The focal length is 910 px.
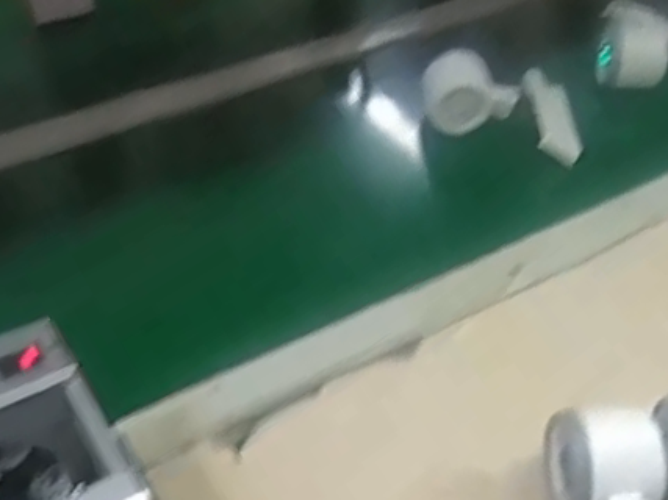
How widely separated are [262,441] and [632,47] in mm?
517

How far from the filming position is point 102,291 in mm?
1367

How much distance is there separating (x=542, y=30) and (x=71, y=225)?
2.432ft

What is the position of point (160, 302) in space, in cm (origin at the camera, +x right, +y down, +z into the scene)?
(-26.1, 7.9, 137.7)

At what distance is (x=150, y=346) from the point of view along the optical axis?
1.400m

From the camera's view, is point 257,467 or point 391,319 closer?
point 257,467

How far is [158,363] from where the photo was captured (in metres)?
1.417

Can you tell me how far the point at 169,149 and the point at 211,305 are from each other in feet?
0.846

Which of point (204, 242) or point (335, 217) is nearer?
point (204, 242)

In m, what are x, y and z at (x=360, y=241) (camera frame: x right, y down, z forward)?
(0.046, -0.015, 1.576)

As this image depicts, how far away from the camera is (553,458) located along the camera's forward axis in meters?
0.527

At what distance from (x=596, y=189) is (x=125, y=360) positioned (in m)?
0.758

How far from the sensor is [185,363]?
56.46 inches

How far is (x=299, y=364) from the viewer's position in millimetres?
598

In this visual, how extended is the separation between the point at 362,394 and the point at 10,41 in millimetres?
596

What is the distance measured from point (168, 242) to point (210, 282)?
0.100 meters

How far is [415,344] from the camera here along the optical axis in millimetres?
606

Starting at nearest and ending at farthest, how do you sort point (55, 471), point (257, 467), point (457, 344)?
point (55, 471)
point (257, 467)
point (457, 344)

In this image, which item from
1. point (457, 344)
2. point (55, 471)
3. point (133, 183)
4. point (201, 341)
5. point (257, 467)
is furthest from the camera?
point (201, 341)

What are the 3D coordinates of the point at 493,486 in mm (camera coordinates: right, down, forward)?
(93, 138, 532)

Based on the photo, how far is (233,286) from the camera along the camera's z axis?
1.455m

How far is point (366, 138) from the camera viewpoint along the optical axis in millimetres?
1587
